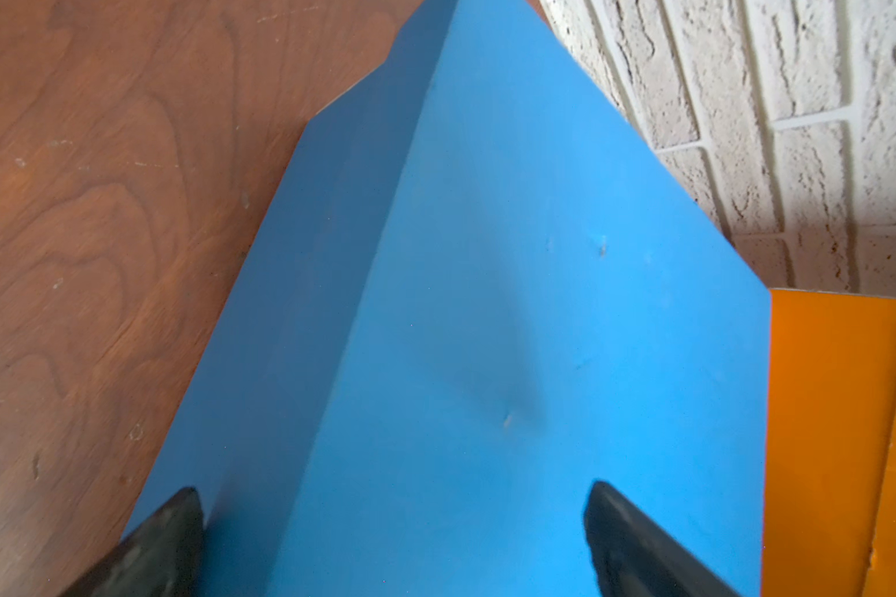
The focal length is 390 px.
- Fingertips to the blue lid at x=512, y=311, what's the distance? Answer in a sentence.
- The distance from the fingertips to the blue lid at x=512, y=311 is 5.5 centimeters.
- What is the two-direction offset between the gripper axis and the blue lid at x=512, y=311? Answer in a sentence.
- To center the blue lid at x=512, y=311 on the tool axis, the gripper moves 3.3 centimeters to the right and 2.8 centimeters up.
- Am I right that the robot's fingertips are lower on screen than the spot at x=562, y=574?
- No.
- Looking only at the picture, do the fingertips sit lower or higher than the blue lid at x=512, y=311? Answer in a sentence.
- In the picture, the fingertips appear lower than the blue lid at x=512, y=311.
